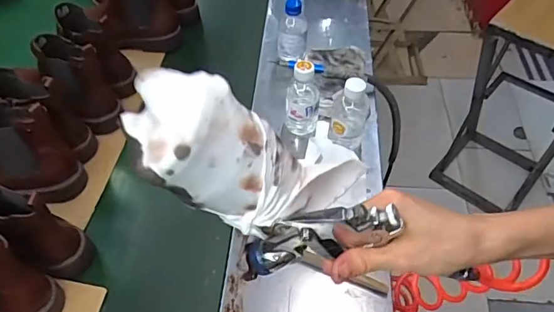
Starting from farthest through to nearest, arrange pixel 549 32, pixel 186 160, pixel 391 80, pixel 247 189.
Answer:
pixel 391 80 > pixel 549 32 > pixel 247 189 > pixel 186 160

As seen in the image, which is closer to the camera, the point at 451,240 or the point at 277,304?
the point at 451,240

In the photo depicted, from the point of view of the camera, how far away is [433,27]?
2440mm

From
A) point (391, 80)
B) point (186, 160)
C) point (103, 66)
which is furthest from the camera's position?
point (391, 80)

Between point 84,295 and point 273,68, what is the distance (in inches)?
20.76

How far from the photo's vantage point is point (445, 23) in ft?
7.987

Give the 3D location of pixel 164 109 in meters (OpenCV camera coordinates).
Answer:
(-0.075, -0.031, 0.302)

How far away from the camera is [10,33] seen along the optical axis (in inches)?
43.49

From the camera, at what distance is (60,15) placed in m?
0.845

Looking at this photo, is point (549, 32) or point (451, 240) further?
point (549, 32)

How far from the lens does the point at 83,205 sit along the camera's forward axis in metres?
0.758

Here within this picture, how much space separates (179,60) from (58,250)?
556 mm

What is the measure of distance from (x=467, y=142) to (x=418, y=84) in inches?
17.93

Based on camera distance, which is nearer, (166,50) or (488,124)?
(166,50)

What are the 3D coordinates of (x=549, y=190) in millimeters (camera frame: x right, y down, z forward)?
(1032, 129, 1711)

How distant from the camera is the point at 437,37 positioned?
234.0 cm

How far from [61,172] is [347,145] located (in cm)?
47.0

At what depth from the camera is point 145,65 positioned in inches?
40.16

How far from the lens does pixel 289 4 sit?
850 millimetres

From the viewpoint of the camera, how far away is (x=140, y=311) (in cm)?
65.5

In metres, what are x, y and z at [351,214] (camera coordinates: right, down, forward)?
(0.053, 0.041, 0.319)

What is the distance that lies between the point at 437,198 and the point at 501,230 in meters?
1.407

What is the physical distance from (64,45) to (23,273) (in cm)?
42.1
